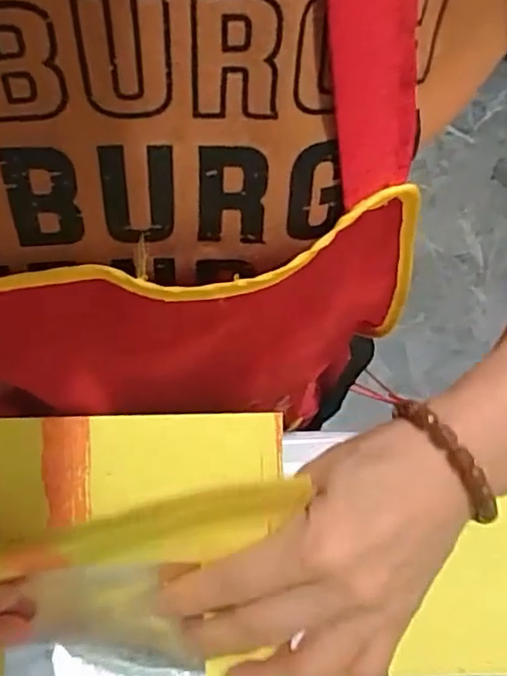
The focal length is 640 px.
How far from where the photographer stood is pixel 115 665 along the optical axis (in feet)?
0.89

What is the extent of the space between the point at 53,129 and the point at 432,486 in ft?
0.59

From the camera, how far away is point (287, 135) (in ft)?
0.59

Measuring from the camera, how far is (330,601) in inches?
9.05

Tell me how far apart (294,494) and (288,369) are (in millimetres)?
94

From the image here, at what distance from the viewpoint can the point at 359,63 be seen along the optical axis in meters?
0.17

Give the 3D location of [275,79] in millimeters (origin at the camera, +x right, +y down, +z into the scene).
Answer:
(5, -66, 170)

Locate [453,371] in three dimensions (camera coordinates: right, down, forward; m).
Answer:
(0.439, 0.079, 1.438)

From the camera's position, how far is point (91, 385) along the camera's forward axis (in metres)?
0.26

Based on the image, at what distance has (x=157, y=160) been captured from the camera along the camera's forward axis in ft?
0.60

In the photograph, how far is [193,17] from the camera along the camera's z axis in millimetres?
158

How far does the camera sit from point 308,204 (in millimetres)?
198

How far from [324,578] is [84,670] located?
0.414 ft

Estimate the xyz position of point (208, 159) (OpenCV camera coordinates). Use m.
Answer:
(-0.013, -0.050, 0.183)

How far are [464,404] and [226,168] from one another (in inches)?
5.28

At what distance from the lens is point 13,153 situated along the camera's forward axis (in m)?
0.17

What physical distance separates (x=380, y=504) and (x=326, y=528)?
0.02 metres
